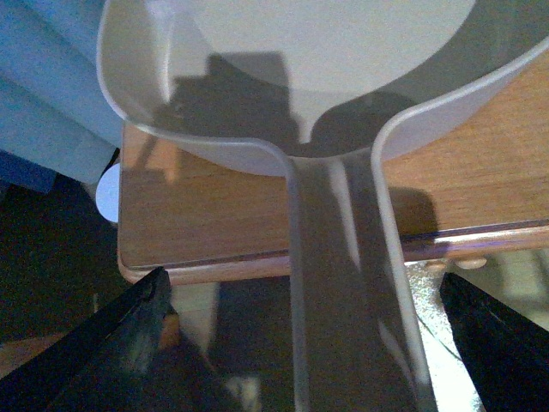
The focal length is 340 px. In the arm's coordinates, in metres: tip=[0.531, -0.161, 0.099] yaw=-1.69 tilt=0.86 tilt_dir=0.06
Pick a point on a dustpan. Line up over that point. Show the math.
Dustpan: pixel (283, 69)
Going straight down, the gripper lands at: (303, 283)
Offset right in the picture ≈ -0.017 m
Offset up in the picture ≈ 0.132 m
Picture right, in the arm's axes = (cos(yaw), sin(yaw)) = (cos(-1.69), sin(-1.69)) = (-0.119, -0.993)
Picture up, in the arm's axes = (-sin(yaw), cos(yaw)) = (0.993, -0.119)
Move = offset right × picture right + offset up × picture up = -0.017 × (-0.119, -0.993) + 0.132 × (0.993, -0.119) = (0.133, 0.001) m
Goal = tip + move = (0.531, -0.161) + (0.133, 0.001) = (0.664, -0.160) m
Length of the move = √(0.133² + 0.001²) = 0.133 m
Lined up already (within 0.02 m)? 0.133 ≥ 0.02, so no
